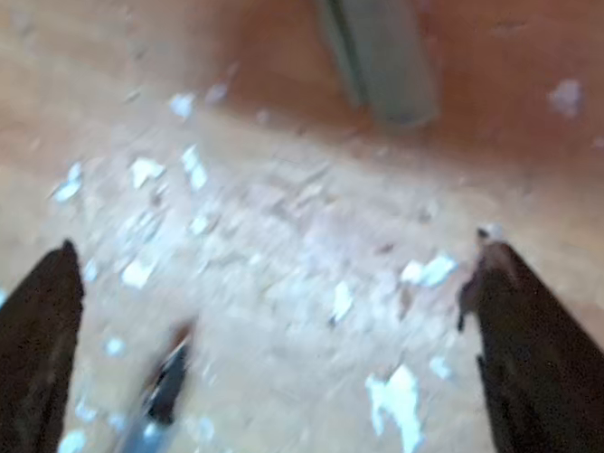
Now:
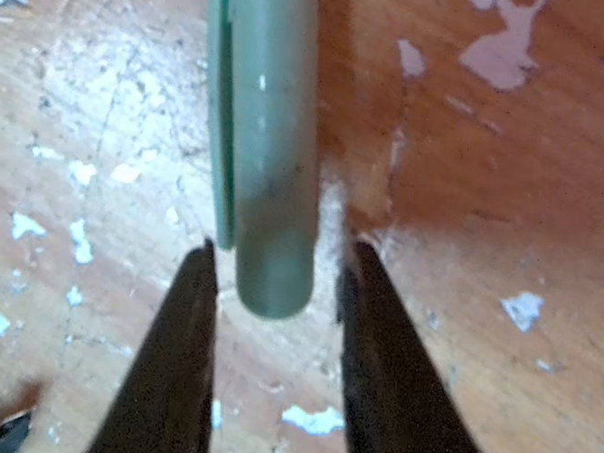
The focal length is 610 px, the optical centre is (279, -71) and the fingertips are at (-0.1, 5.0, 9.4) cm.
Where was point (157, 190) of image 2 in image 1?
[245, 98]
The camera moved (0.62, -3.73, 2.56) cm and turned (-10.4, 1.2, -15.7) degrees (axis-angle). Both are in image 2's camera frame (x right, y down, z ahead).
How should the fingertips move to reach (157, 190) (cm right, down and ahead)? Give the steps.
In image 1: (245, 98)
Lens distortion: small
With the camera's turn undone = (245, 98) rotated by (10.4, -1.2, 15.7) degrees = (205, -32)
Disparity in y = -32 - 190 = -222 px
Pixels from centre = -32 - (-71) = 39 px
Depth = (focal length * move down - pixels from centre * move ahead) / disparity = (610 * (-3.73) - 39 * 2.56) / (-222) = (-2275.3 - 99.84) / (-222) = -2375.14 / (-222) = 10.7 cm
Right of the camera ~ -2.1 cm
Down from the camera ~ 4.3 cm
Offset = (right, down, depth) - fingertips = (-2.1, 4.3, 10.7) - (-0.1, 5.0, 9.4) = (-2.0, -0.7, 1.3) cm
Between the fingers? maybe
